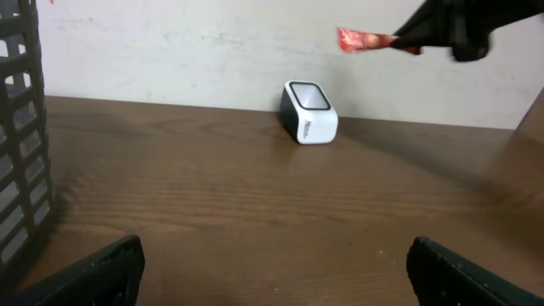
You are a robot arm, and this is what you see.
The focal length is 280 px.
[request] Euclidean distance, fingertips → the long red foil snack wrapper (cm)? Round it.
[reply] ~37 cm
